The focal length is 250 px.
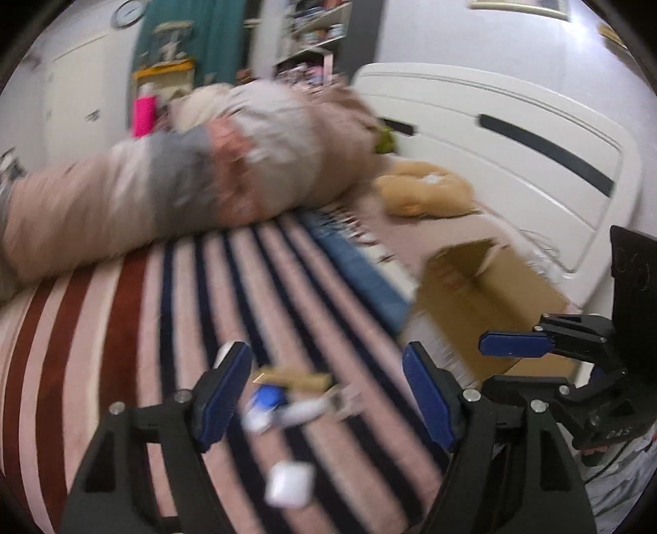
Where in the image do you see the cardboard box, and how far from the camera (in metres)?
(484, 296), 0.345 metres

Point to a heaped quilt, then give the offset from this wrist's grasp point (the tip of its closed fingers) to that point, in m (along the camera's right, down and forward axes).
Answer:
(184, 181), offset (-0.297, -0.237, 0.306)

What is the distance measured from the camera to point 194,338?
1.078ft

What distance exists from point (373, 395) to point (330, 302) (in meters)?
0.181

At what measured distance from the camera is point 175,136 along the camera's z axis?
1.456 feet

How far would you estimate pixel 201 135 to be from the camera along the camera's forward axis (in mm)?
455

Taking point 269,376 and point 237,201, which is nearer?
point 269,376

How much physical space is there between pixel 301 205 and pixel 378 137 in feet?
1.094

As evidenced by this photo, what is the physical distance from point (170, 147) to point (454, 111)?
940 millimetres

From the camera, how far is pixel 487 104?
22.98 inches

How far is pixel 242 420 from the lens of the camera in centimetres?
25.1

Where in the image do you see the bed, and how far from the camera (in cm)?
(122, 328), 30.4 cm

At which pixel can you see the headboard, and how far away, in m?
[513, 135], 0.544 m

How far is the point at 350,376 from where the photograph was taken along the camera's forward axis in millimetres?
322

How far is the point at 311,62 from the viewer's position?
1513 mm

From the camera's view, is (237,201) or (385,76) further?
(385,76)

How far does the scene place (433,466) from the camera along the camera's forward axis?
22.0 cm

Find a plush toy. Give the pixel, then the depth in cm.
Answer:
(423, 195), 54.0 cm

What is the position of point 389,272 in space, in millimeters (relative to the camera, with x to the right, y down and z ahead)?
(129, -12, 518)

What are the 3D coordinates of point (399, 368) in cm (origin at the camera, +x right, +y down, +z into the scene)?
(10.5, 13.1, 34.0)

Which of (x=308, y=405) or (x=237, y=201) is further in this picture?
(x=237, y=201)

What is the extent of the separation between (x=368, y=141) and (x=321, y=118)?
164mm
